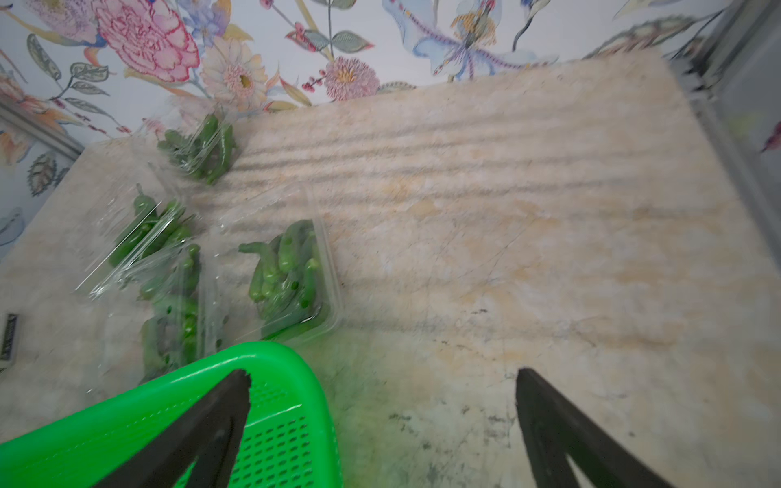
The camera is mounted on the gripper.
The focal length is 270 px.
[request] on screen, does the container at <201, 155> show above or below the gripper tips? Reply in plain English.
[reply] The container at <201, 155> appears above the gripper tips in the photo.
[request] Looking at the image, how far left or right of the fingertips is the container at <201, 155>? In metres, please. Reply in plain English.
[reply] The off-center distance of the container at <201, 155> from the gripper centerline is 0.274m left.
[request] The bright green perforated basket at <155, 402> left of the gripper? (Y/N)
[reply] Y.
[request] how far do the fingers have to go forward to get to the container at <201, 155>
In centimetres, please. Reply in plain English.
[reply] Measured along the approach axis, the fingertips are short of the container at <201, 155> by 35.4cm.
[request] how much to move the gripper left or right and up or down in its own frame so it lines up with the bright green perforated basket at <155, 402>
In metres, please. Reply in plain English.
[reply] To line the gripper up with the bright green perforated basket at <155, 402> in its own frame, it should move 0.179m left and 0.120m down.
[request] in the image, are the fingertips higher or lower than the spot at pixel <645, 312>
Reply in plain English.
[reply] The fingertips are lower in the image.
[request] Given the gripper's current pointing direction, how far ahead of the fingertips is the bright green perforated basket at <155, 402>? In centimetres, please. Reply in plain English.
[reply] For the fingertips to be even with the bright green perforated basket at <155, 402>, the arm must advance 7.4cm.
